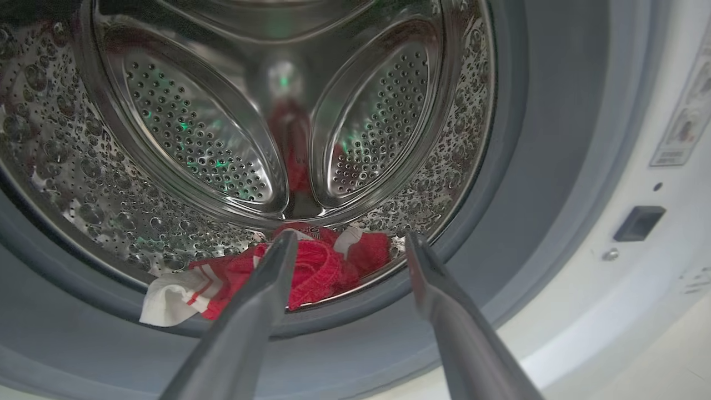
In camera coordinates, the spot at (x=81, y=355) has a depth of 16.0 centimetres.
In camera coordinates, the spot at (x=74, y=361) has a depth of 15.5 centimetres.
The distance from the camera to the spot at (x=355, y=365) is 16.8 centimetres.
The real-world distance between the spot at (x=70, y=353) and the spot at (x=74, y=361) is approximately 0.6 centimetres.
